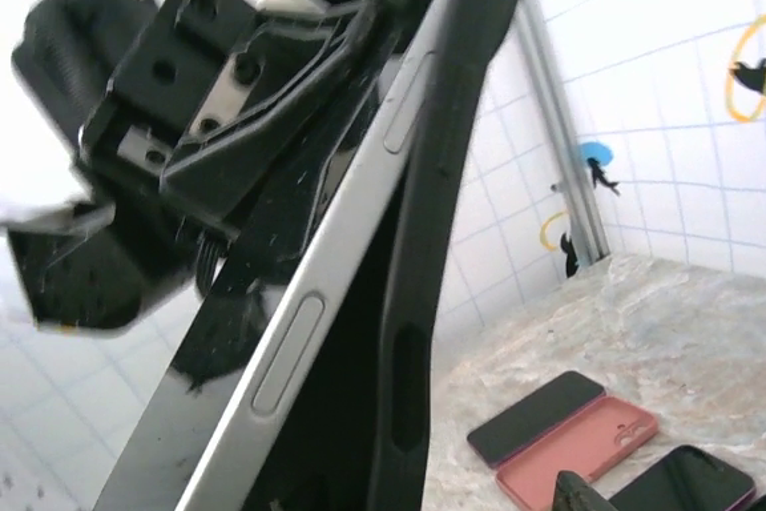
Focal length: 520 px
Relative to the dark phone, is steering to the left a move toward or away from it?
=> away from
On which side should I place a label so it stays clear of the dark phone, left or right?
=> left
